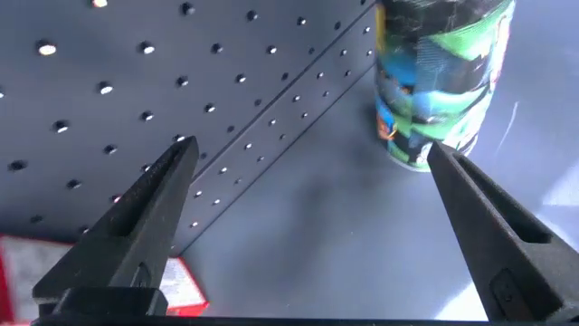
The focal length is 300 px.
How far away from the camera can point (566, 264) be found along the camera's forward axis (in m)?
0.070

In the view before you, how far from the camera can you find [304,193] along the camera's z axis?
0.228 m

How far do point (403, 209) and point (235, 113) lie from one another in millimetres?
130

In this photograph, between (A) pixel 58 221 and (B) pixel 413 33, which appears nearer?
(B) pixel 413 33

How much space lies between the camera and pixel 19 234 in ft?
0.478

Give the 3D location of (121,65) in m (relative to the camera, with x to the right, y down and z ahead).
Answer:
(-0.074, -0.044, 0.129)

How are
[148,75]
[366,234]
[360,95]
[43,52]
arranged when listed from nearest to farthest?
[43,52] → [148,75] → [366,234] → [360,95]

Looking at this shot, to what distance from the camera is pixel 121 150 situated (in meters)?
0.154

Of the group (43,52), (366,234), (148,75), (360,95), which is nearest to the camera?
(43,52)

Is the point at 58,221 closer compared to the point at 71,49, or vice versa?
the point at 71,49

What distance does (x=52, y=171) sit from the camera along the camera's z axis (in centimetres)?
13.8

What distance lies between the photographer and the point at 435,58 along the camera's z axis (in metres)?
0.124

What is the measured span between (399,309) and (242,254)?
114 millimetres

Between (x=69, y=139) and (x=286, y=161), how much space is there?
147mm

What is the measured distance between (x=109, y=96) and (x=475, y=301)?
22.4 cm

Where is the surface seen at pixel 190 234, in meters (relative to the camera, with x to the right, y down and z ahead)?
(-0.079, 0.053, 0.234)

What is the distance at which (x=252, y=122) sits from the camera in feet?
0.668

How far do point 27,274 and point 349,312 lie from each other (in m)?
0.168

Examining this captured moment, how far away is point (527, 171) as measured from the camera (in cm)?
19.1

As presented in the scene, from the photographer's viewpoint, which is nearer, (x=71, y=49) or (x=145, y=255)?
(x=145, y=255)

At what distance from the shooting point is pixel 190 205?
213 mm

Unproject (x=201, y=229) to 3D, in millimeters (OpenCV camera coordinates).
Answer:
(-72, 51, 240)

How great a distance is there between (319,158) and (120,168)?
138 mm
